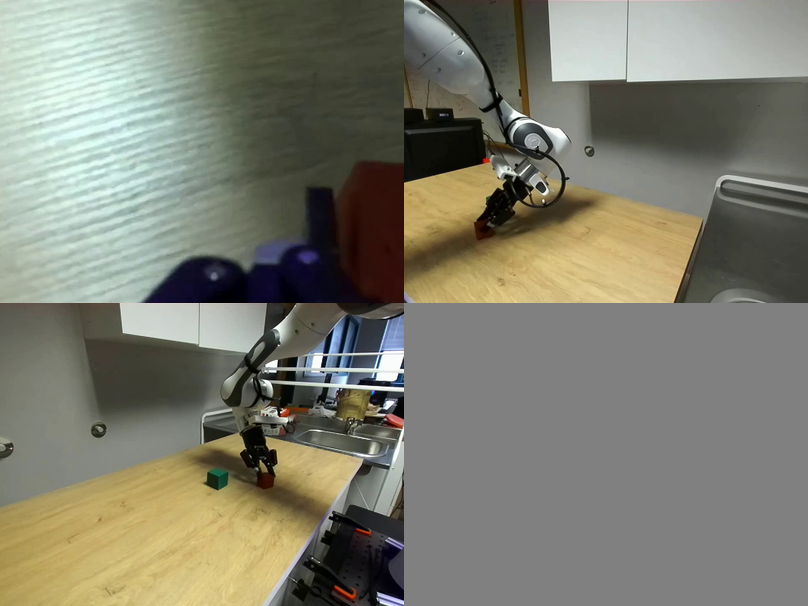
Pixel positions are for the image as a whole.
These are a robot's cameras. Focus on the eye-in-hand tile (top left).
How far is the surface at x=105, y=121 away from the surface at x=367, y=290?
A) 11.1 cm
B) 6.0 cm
A
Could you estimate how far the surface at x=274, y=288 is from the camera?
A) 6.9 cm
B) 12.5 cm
B
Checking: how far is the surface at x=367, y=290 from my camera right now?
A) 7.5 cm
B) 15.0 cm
B
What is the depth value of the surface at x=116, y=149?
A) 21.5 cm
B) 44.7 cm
A
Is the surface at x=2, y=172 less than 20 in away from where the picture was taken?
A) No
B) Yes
B
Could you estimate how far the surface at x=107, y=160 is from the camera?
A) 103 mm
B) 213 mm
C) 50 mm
B
